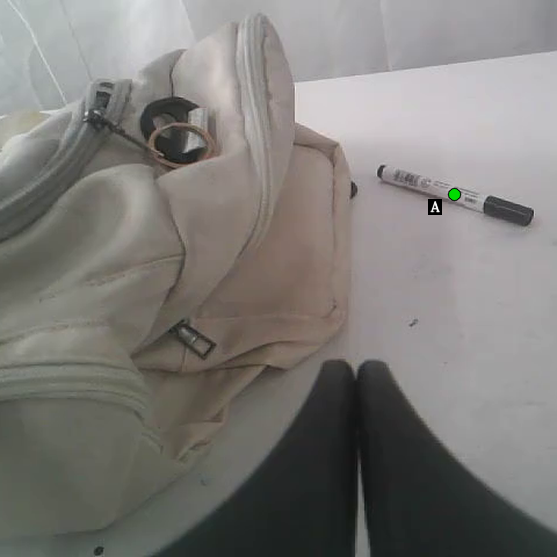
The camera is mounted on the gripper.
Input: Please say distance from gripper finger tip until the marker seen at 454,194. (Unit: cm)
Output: 34.5
